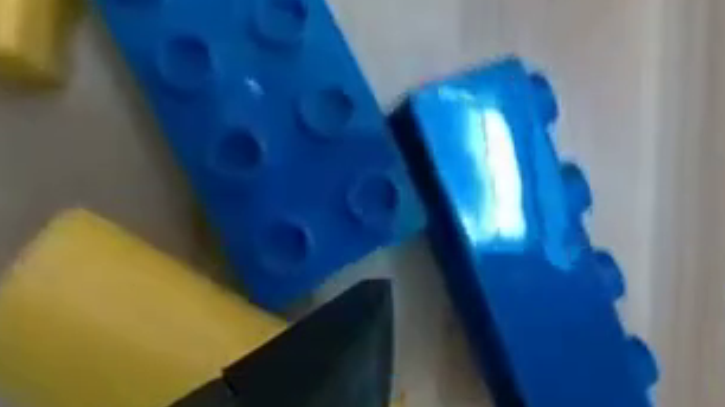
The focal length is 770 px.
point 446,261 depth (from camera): 13.7 centimeters
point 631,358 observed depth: 11.8 centimeters
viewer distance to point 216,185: 12.6 centimeters
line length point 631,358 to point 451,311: 3.9 centimeters
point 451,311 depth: 14.8 centimeters
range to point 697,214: 15.3 centimeters
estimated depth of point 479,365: 14.1 centimeters
